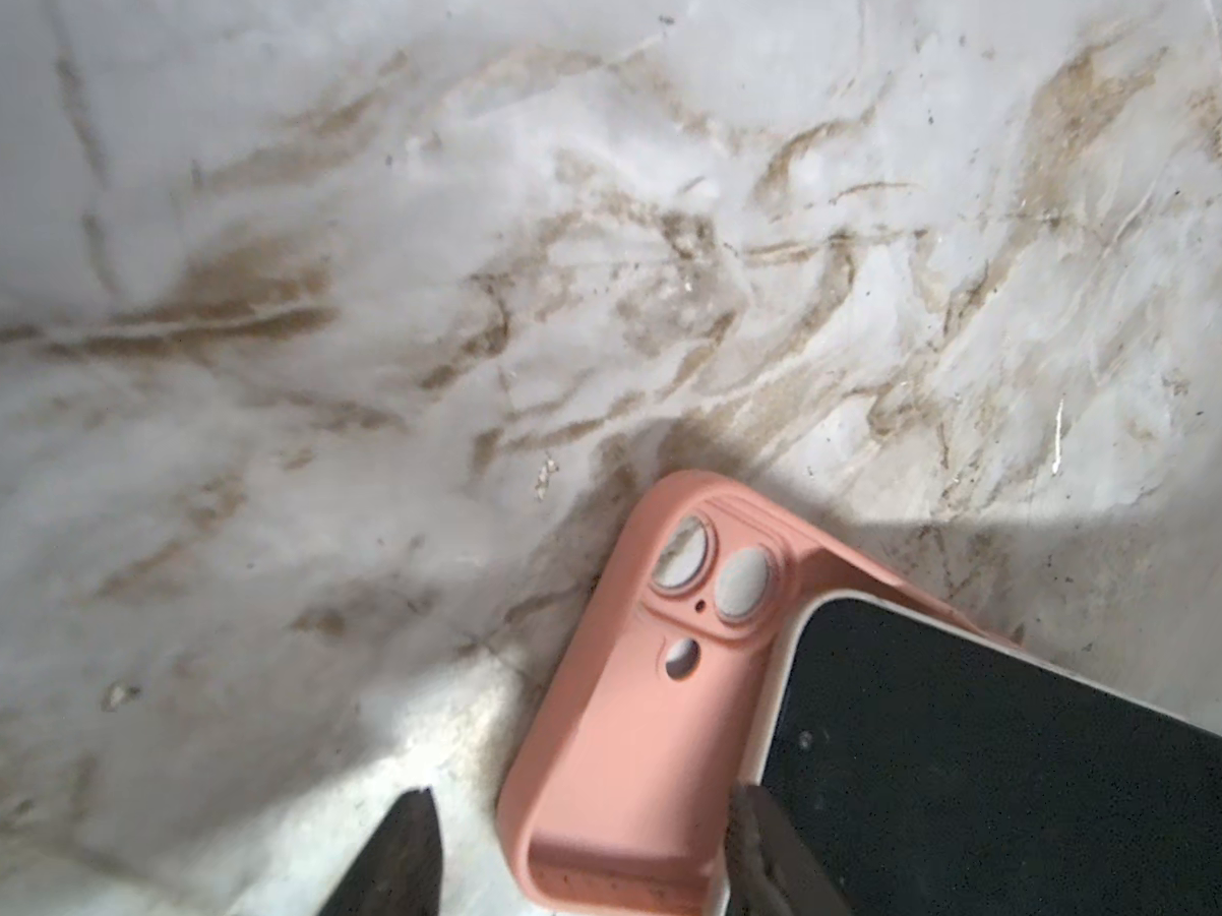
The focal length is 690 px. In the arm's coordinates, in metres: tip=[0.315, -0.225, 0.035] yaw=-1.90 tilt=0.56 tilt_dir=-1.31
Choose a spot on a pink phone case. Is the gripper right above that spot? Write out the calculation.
Pink phone case: at (626, 765)
Where the gripper would land: (520, 753)
Offset right in the picture ≈ 0.020 m
Offset up in the picture ≈ -0.007 m
Picture right, in the arm's axes = (cos(yaw), sin(yaw)) = (cos(-1.90), sin(-1.90)) = (-0.323, -0.946)
Picture up, in the arm's axes = (-sin(yaw), cos(yaw)) = (0.946, -0.323)
Move = offset right × picture right + offset up × picture up = 0.020 × (-0.323, -0.946) + (-0.007) × (0.946, -0.323) = (-0.013, -0.017) m
New position = tip + move = (0.315, -0.225) + (-0.013, -0.017) = (0.302, -0.242) m
Distance to move = √((-0.013)² + (-0.017)²) = 0.021 m
Lined up (within 0.02 m)? 0.021 ≥ 0.02, so no
